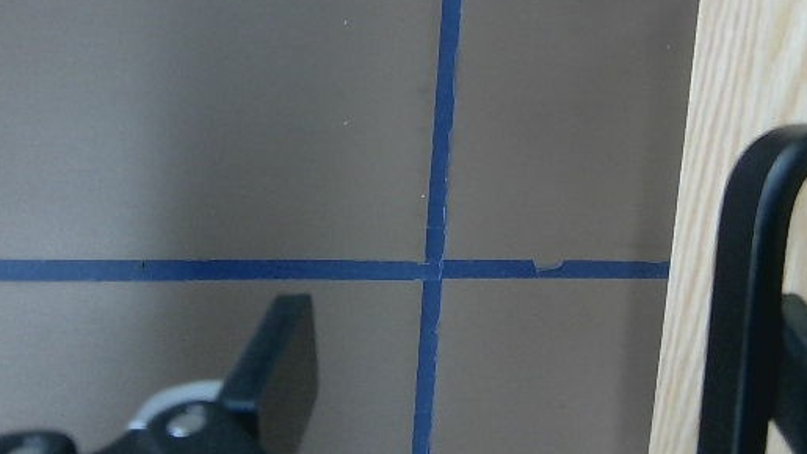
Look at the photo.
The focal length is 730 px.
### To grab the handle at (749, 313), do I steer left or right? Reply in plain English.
Aligning the TCP with the handle at (749, 313) requires a shift to the right.

